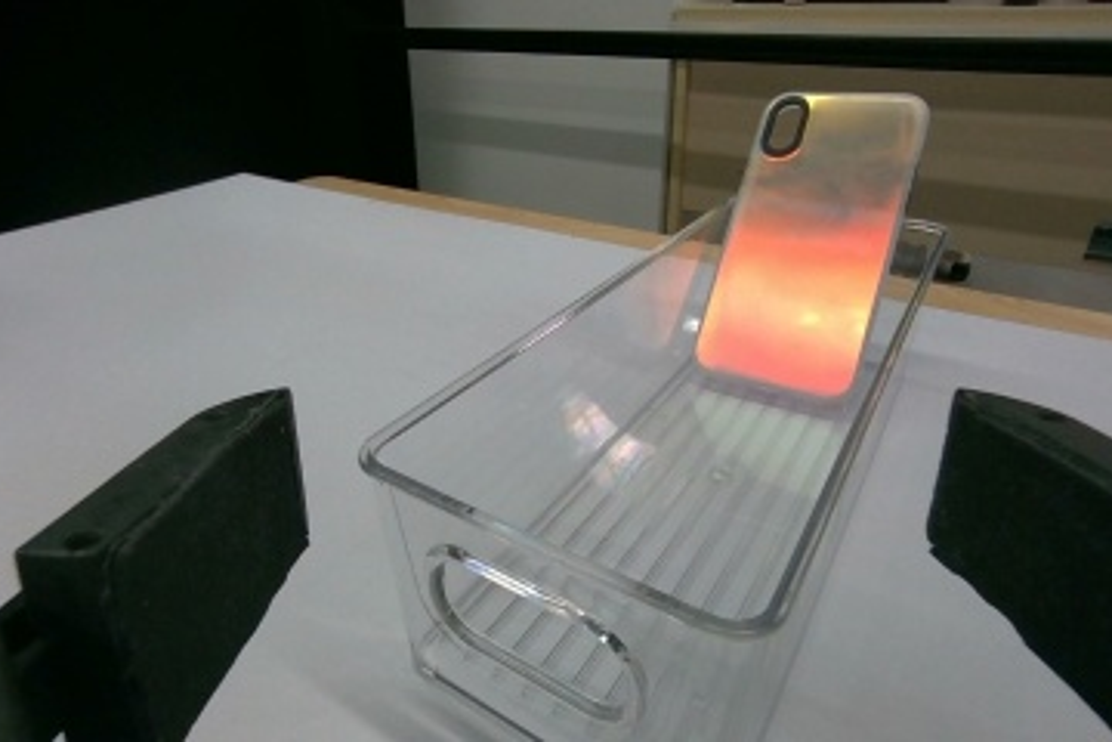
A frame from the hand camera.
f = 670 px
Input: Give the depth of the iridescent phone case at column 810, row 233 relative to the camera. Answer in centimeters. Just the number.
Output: 30.4
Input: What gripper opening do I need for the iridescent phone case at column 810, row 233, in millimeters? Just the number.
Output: 71
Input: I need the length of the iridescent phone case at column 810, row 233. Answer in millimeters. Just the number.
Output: 142
